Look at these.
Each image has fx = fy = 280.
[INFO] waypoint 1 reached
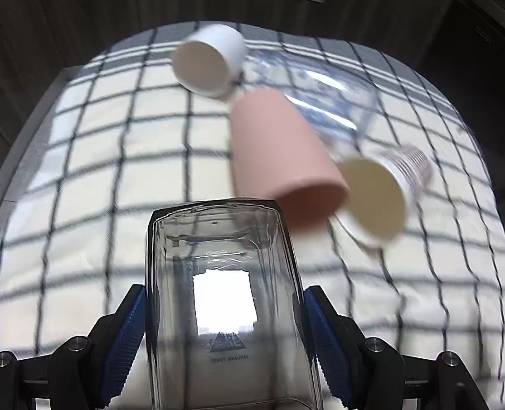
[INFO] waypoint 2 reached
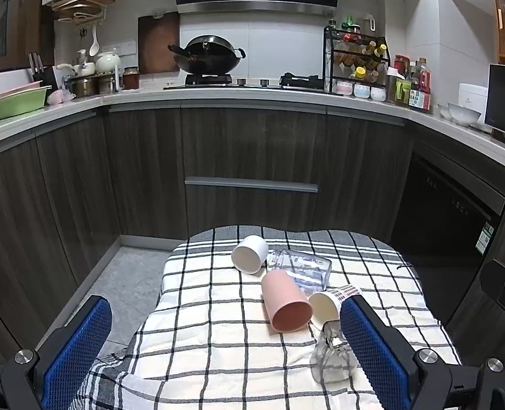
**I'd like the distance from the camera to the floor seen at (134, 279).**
Approximately 1210 mm.

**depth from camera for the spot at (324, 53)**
Approximately 1415 mm.

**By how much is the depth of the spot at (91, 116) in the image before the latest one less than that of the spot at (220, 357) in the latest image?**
136 mm.

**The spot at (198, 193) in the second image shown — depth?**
Approximately 1241 mm.

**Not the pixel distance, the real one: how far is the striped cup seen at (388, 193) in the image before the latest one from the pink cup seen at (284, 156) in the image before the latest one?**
Approximately 78 mm.

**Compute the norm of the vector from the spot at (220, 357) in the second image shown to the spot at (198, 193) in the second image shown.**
Approximately 924 mm.

